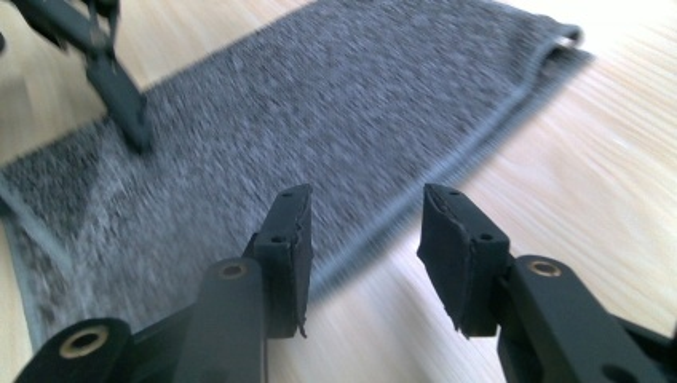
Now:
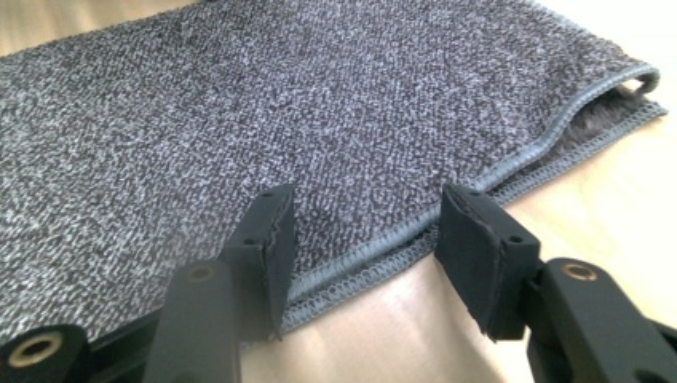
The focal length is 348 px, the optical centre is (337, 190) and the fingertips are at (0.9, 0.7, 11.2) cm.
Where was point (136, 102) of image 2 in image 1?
[217, 124]
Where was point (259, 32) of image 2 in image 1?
[292, 55]
